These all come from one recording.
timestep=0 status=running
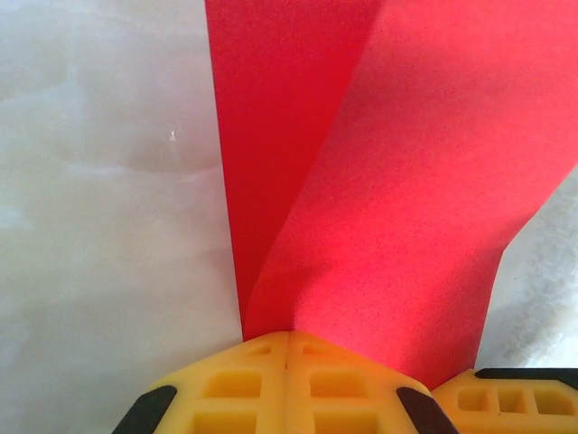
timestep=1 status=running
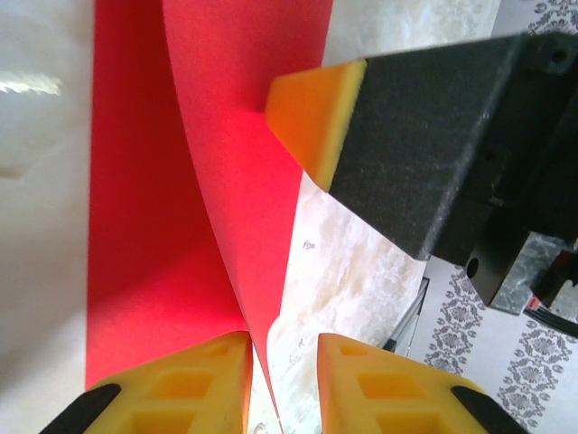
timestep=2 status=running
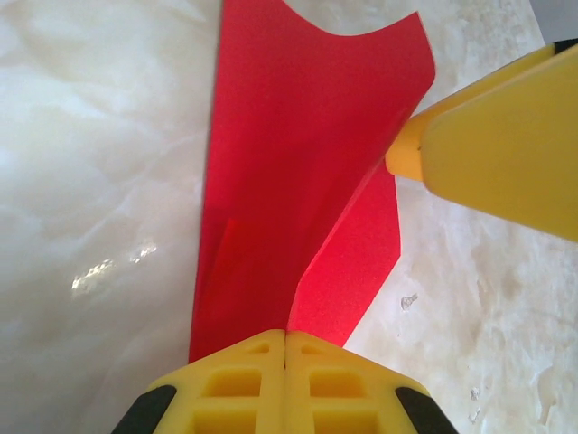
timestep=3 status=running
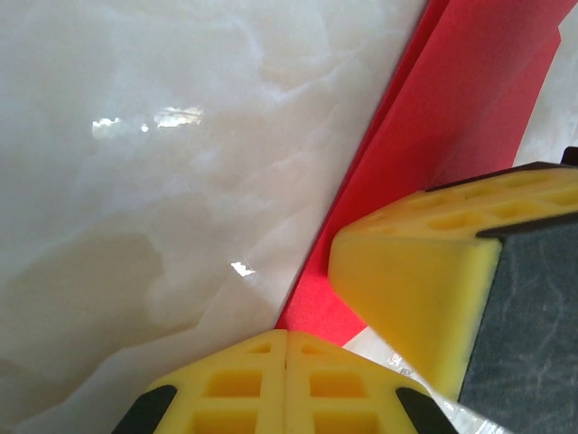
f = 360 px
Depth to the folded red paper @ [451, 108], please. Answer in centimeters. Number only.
11.8

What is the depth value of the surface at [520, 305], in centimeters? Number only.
6.0

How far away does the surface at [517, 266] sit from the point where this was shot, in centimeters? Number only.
5.9

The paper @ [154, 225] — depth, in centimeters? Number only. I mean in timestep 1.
10.0

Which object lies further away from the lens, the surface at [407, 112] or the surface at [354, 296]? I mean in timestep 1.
surface at [354, 296]

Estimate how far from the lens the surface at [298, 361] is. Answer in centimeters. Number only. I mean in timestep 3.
7.3

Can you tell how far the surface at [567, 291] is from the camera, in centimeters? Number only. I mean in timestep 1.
7.7

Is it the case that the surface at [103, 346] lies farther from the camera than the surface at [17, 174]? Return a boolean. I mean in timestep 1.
True

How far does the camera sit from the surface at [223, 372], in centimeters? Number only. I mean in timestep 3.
7.1

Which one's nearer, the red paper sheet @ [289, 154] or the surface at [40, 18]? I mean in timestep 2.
surface at [40, 18]

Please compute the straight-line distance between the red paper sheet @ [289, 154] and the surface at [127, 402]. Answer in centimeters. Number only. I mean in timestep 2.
9.3

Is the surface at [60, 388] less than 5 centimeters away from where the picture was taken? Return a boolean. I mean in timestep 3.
False

